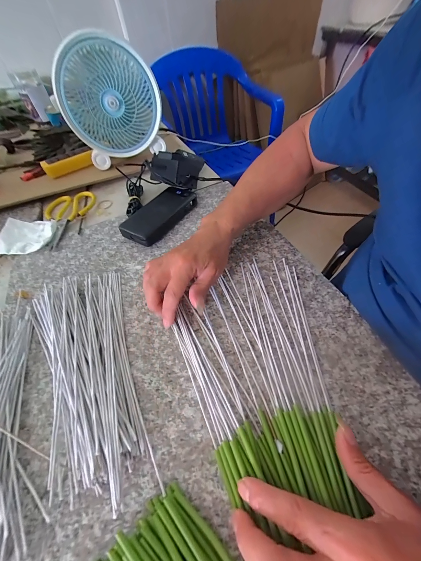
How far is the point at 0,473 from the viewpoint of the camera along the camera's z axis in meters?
0.20

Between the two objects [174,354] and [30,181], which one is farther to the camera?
[30,181]

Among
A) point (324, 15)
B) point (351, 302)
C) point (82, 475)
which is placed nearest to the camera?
point (82, 475)

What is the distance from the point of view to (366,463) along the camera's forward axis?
6.69 inches

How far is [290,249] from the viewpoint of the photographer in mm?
360

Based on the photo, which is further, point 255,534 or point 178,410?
point 178,410

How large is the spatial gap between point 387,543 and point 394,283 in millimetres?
203

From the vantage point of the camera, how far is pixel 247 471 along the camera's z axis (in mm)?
189

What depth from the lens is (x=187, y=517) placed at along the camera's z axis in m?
0.18

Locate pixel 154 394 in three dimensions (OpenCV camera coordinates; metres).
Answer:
(-0.062, 0.128, 0.246)

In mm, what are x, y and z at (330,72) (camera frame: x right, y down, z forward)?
(726, -1261, 1324)

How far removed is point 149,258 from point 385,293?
0.33m

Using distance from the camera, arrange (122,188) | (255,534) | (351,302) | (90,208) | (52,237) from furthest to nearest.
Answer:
(122,188) → (90,208) → (52,237) → (351,302) → (255,534)

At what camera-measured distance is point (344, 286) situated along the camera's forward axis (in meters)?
0.30

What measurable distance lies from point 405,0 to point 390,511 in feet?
6.25

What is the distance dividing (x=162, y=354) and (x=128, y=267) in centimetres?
16.7

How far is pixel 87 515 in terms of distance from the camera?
0.629 feet

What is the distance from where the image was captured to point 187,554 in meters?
0.17

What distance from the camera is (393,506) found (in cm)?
14.8

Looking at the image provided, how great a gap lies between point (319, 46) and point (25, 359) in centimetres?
200.7

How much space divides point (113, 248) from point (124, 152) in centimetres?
29.2

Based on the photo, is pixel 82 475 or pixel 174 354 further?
pixel 174 354

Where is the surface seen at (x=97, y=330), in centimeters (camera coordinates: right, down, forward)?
(-15.0, 6.7, 29.1)
